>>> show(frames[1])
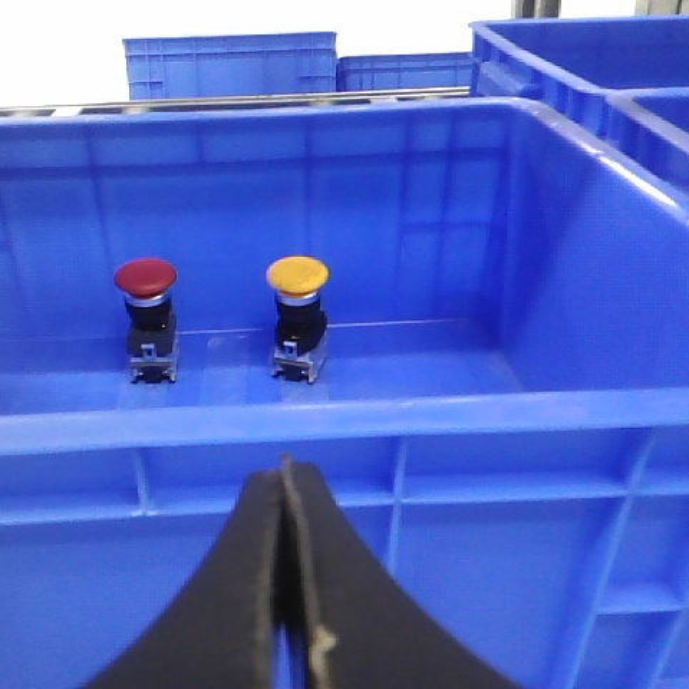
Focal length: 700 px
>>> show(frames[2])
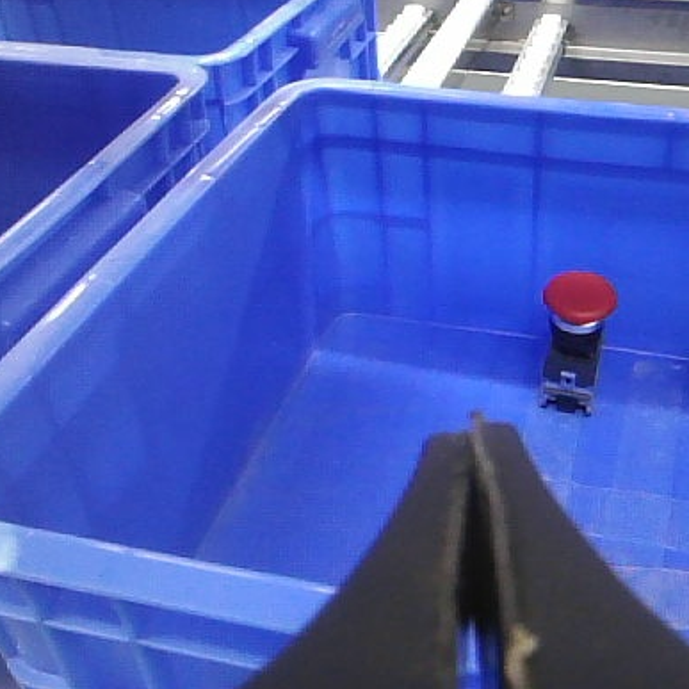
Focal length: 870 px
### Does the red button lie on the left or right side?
Right.

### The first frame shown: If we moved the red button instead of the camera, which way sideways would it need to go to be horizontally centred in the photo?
Right.

